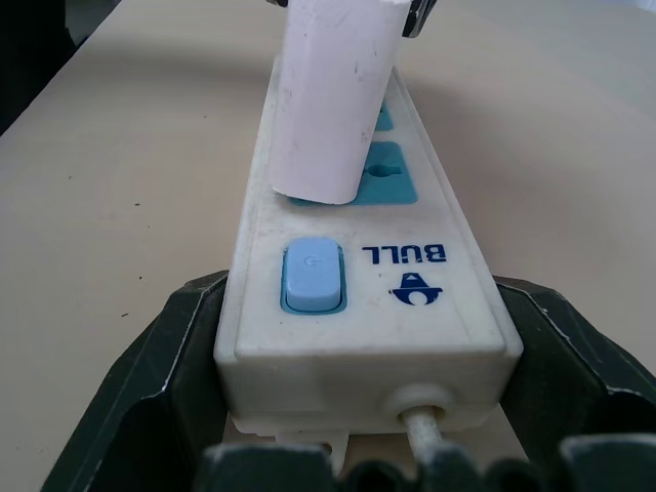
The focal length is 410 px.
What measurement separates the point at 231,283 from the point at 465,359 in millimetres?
46

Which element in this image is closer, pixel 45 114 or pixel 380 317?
pixel 380 317

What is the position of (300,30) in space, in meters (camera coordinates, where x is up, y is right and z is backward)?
(0.039, -0.004, -0.073)

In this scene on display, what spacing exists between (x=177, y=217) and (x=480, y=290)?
0.358ft

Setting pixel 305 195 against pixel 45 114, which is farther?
pixel 45 114

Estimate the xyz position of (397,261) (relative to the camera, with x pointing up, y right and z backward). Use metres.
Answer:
(-0.003, 0.015, -0.083)

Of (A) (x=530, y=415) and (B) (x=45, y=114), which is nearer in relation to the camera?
(A) (x=530, y=415)

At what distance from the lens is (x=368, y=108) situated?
0.082 meters

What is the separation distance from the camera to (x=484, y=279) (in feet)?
0.261

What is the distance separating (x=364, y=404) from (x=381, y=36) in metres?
0.069

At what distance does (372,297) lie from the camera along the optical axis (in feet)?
0.251

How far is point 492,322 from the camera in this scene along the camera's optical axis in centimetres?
7.2

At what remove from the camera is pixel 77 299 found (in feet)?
0.379

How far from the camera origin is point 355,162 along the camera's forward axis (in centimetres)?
8.8

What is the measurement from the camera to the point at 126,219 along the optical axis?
0.467 feet

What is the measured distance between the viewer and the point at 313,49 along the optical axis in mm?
74

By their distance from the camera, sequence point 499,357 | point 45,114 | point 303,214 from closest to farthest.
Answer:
1. point 499,357
2. point 303,214
3. point 45,114

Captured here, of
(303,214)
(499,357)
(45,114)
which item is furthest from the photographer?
(45,114)

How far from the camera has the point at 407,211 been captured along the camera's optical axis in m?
0.094

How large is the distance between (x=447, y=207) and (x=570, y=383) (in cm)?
4.7

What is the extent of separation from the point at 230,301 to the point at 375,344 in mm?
28

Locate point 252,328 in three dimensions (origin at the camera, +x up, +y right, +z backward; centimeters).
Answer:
(-1.5, -1.2, -7.1)
